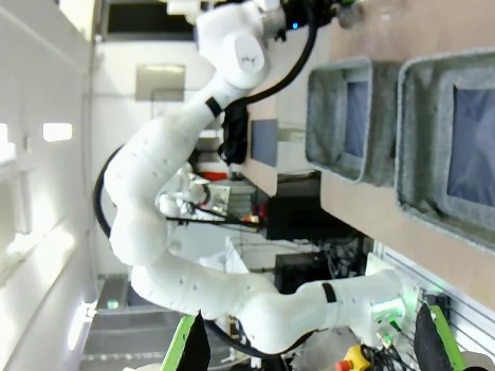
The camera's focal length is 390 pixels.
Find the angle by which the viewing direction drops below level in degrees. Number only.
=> 11
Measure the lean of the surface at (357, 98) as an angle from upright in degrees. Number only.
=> 88
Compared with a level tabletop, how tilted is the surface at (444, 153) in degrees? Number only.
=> 25
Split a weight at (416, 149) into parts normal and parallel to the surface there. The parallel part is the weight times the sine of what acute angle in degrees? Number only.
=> 89
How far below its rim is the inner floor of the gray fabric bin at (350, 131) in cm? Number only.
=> 8.1
